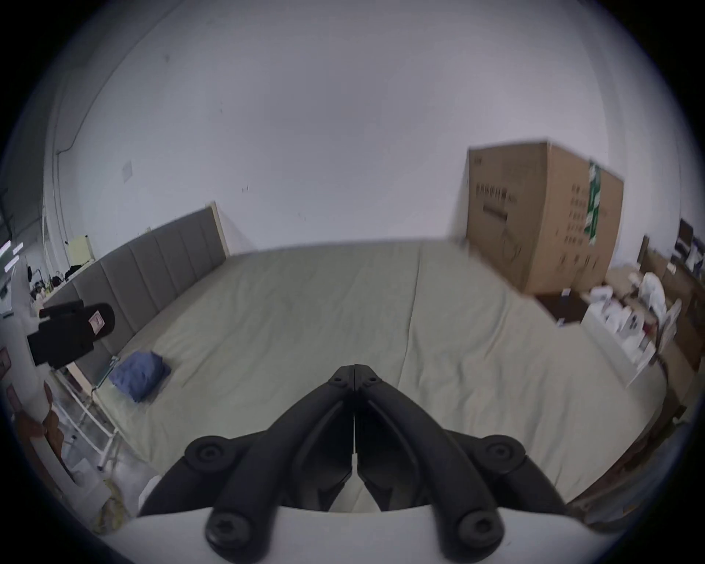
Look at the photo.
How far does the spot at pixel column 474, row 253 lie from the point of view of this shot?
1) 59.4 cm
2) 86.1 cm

2) 86.1 cm

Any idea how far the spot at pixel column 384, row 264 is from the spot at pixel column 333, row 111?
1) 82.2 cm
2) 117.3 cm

1) 82.2 cm

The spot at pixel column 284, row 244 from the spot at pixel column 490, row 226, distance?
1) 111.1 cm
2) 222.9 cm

1) 111.1 cm

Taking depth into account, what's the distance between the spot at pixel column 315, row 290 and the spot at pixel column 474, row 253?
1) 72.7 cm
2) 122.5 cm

1) 72.7 cm

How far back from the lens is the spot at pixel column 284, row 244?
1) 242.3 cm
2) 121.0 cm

2) 121.0 cm

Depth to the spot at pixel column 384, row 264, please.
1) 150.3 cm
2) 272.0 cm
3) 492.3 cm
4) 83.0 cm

4) 83.0 cm

